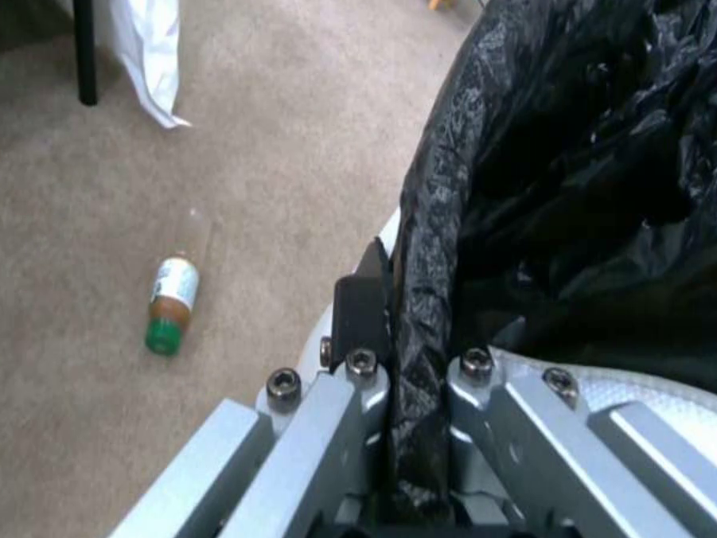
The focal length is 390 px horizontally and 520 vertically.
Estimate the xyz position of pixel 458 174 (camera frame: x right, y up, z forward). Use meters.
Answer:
(0.028, 0.019, 0.108)

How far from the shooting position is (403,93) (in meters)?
1.095

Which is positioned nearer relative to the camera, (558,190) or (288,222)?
(558,190)

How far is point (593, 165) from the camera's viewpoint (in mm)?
177

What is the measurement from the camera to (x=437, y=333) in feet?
0.319

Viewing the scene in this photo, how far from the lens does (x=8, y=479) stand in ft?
1.242

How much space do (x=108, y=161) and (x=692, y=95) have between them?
0.670 metres

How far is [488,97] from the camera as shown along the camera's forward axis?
0.114m

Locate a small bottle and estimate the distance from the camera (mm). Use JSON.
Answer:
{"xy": [170, 305], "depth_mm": 479}

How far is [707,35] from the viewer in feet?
0.494

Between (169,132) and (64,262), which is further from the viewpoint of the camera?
(169,132)

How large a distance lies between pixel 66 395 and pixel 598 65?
53.0 centimetres

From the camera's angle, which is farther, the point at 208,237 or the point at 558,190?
the point at 208,237

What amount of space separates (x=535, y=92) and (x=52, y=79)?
0.730 m

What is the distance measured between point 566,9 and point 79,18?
2.161 feet

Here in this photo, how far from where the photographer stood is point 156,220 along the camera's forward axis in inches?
22.66

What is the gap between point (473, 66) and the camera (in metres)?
0.115

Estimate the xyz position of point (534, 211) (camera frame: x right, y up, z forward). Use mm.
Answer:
(84, 21, 186)
